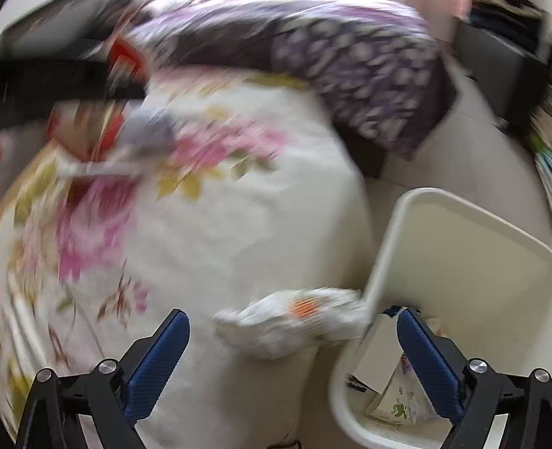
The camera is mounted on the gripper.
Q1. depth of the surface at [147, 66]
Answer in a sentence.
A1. The picture puts the surface at [147, 66] at a depth of 13.3 cm.

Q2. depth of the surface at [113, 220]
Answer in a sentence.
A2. The picture puts the surface at [113, 220] at a depth of 23.2 cm.

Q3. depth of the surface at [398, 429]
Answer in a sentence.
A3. The picture puts the surface at [398, 429] at a depth of 26.4 cm.

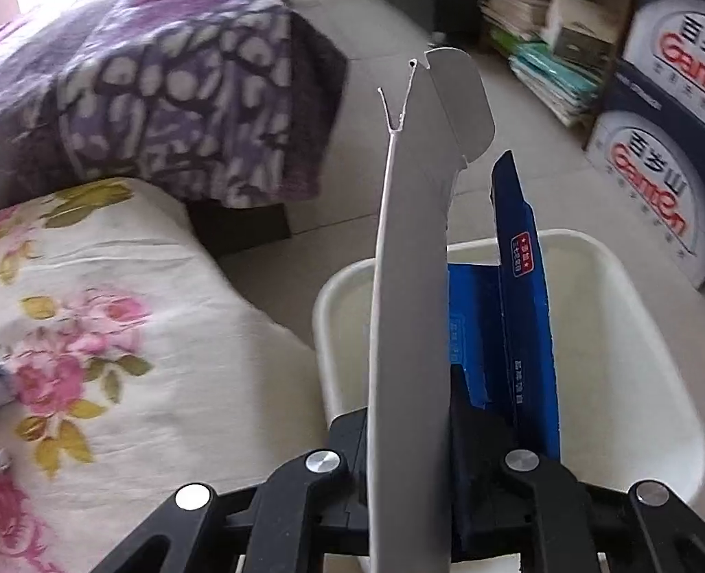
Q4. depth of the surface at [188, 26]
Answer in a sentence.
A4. The picture puts the surface at [188, 26] at a depth of 39.2 cm.

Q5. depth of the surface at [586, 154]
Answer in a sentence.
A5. The picture puts the surface at [586, 154] at a depth of 73.9 cm.

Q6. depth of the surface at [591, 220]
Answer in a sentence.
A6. The picture puts the surface at [591, 220] at a depth of 64.9 cm.

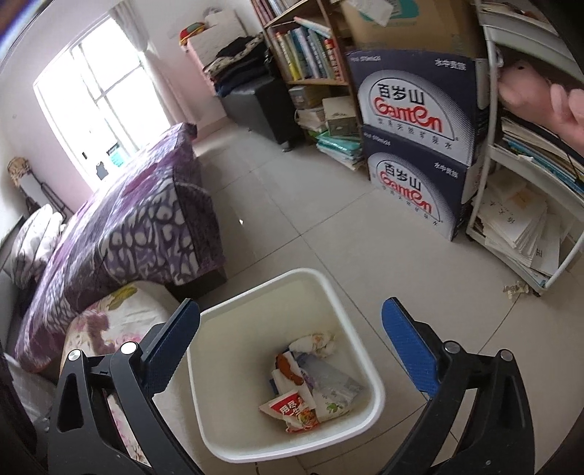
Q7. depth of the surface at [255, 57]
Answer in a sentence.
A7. The picture puts the surface at [255, 57] at a depth of 124.3 cm.

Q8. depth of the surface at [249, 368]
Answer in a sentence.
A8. The picture puts the surface at [249, 368] at a depth of 38.9 cm.

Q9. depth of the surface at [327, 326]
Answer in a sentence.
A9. The picture puts the surface at [327, 326] at a depth of 41.3 cm.

